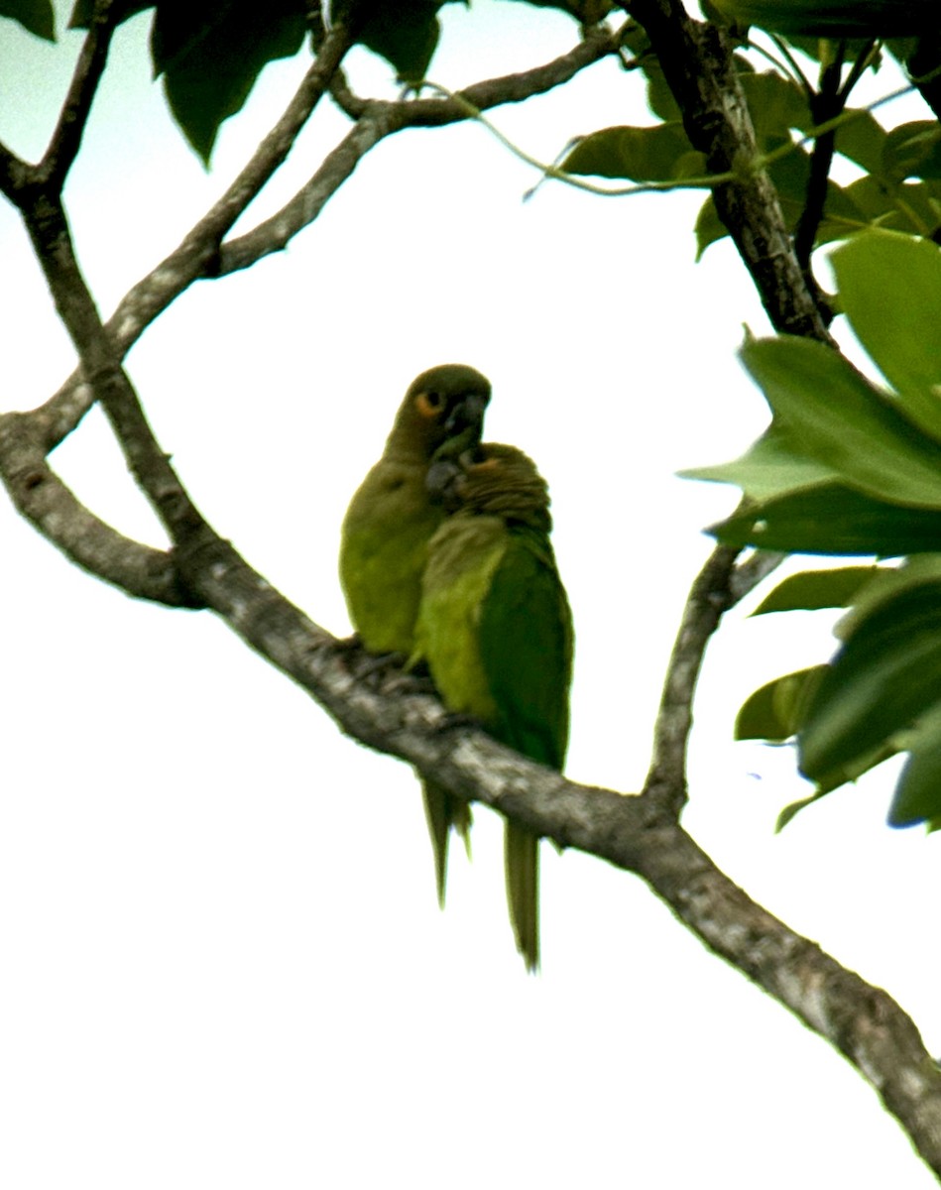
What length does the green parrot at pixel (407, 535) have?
24.0 cm.
